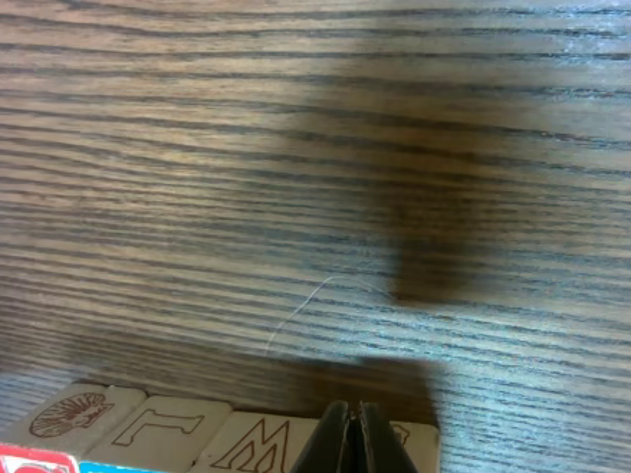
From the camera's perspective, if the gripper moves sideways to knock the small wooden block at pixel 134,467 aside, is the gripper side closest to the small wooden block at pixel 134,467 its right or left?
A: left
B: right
A
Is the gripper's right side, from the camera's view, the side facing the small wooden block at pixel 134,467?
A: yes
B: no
B
